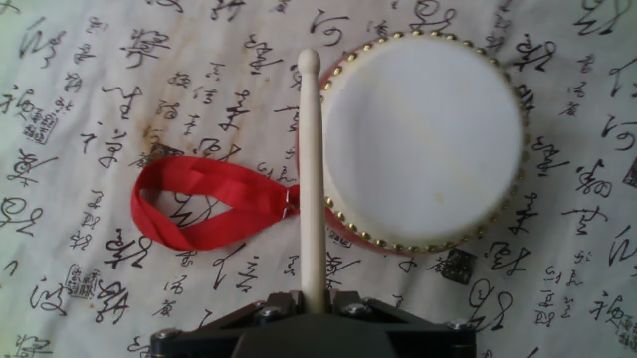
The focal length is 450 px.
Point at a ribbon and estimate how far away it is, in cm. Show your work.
Position in the image: (262, 200)
Endpoints: (212, 248), (216, 161)
Size in pixels = √((216 - 212)² + (248 - 161)²) = 87 px
Actual size ≈ 8.1 cm
Distance from the camera = focal length · actual size / size in pixels = 450 · 8.1 / 87 = 41.9 cm
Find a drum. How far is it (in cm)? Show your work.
Position in the image: (425, 138)
Endpoints: (420, 31), (431, 252)
Size in pixels = √((431 - 420)² + (252 - 31)²) = 221 px
Actual size ≈ 16.4 cm
Distance from the camera = focal length · actual size / size in pixels = 450 · 16.4 / 221 = 33.4 cm
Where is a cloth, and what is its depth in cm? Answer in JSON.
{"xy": [144, 80], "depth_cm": 43.1}
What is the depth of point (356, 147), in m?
0.321
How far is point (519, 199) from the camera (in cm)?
44.3
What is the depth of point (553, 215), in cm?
44.4
